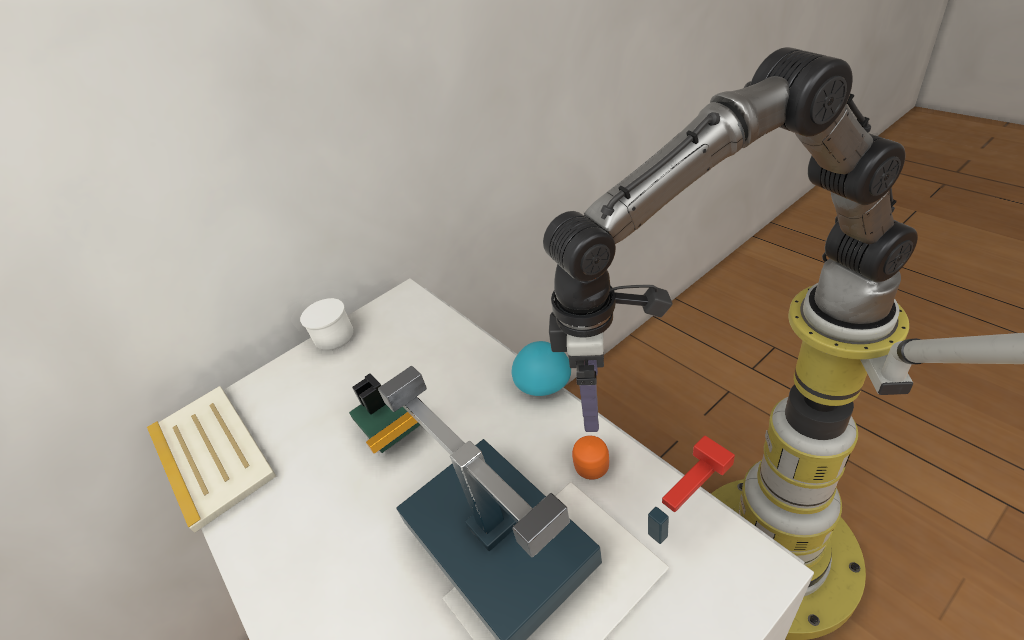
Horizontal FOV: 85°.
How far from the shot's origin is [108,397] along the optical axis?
1.055m

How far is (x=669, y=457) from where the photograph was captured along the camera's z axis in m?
1.792

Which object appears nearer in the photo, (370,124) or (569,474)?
(569,474)

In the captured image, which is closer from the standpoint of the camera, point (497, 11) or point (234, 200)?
point (234, 200)

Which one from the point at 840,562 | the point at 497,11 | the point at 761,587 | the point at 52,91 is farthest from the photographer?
the point at 840,562

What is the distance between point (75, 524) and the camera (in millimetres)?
1119

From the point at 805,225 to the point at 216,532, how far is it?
2577 millimetres

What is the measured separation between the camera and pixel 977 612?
134.9 centimetres

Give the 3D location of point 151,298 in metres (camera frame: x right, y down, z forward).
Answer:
(-0.659, -0.039, 1.029)

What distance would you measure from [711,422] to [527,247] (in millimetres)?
859

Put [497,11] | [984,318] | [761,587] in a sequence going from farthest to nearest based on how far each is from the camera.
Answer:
[984,318]
[497,11]
[761,587]

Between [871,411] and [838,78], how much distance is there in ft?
5.188

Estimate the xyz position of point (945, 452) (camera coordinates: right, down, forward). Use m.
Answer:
(1.276, 0.390, 1.657)

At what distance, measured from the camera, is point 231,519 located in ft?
2.911

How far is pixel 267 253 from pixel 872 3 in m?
2.612

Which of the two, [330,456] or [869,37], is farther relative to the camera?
[869,37]

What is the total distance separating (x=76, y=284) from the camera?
94.3cm

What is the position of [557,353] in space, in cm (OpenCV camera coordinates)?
(7.7, 5.7, 94.9)

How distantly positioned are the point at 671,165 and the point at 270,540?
30.32 inches

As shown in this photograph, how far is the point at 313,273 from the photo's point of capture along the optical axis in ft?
3.997

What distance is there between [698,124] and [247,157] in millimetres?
830

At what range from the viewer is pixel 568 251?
1.767 feet

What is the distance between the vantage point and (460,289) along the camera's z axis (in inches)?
59.96
